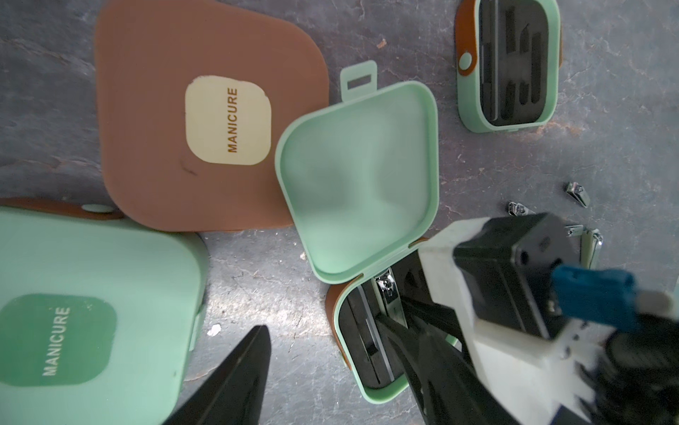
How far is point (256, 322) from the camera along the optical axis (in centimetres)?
16.5

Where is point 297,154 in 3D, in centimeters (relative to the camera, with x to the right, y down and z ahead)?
(-2.5, -2.7, 13.4)

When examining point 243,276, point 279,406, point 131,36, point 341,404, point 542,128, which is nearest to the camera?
point 131,36

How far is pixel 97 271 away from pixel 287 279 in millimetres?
98

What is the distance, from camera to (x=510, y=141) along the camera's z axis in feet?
0.78

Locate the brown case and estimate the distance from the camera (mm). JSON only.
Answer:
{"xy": [165, 129], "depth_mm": 112}

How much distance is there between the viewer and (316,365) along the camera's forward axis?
18.6cm

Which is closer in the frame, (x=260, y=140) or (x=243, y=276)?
(x=260, y=140)

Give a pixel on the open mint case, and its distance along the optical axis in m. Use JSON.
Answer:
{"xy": [360, 176], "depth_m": 0.158}

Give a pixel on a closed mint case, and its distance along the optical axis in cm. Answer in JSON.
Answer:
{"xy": [92, 294], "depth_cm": 10.8}

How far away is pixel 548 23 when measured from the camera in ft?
0.72

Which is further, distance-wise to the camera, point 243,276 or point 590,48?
point 590,48

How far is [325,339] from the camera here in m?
0.19

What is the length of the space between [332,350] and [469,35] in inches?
10.17

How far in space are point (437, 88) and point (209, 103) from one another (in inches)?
6.82

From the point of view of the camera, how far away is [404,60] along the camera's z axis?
0.18 meters

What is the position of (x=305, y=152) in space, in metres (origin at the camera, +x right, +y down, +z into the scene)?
(-0.021, -0.029, 0.135)

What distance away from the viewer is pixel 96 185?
0.412 ft

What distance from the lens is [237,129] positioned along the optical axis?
12.3cm

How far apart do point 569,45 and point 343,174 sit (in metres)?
0.30
